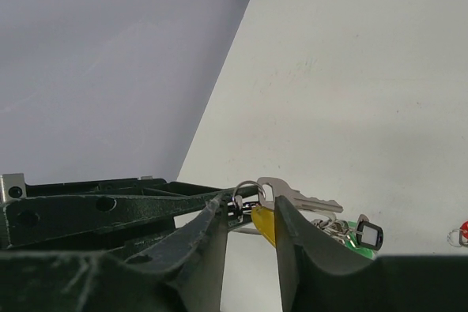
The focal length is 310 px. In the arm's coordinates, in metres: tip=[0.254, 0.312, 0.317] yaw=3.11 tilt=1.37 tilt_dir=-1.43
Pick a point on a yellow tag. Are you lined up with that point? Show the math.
Yellow tag: at (262, 217)
Spot straight below the gripper: (421, 262)
Error right in the image ≈ -0.006 m
Error up in the image ≈ -0.003 m
Image right, in the arm's axes = (cos(yaw), sin(yaw)) = (cos(3.11), sin(3.11)) = (-1.000, 0.032)
Image up, in the arm's axes = (-sin(yaw), cos(yaw)) = (-0.032, -1.000)
Move = error right · image right + error up · image up = -0.006 · (-1.000, 0.032) + (-0.003) · (-0.032, -1.000) = (0.006, 0.003) m
New position = tip + move = (0.254, 0.312) + (0.006, 0.003) = (0.260, 0.315) m
Length of the move = √(0.006² + 0.003²) = 0.007 m
Lined up (within 0.02 m)? 0.007 < 0.02, so yes
